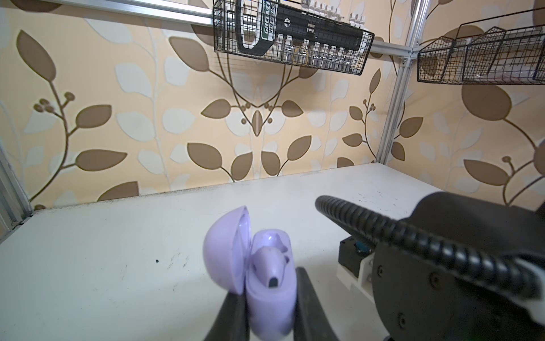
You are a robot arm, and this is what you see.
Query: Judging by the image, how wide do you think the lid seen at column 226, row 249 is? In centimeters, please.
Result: 2.0cm
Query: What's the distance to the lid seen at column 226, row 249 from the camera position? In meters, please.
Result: 0.075m
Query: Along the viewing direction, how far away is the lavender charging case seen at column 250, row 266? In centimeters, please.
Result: 7.8cm
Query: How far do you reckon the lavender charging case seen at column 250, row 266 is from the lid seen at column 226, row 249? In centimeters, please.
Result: 1.3cm
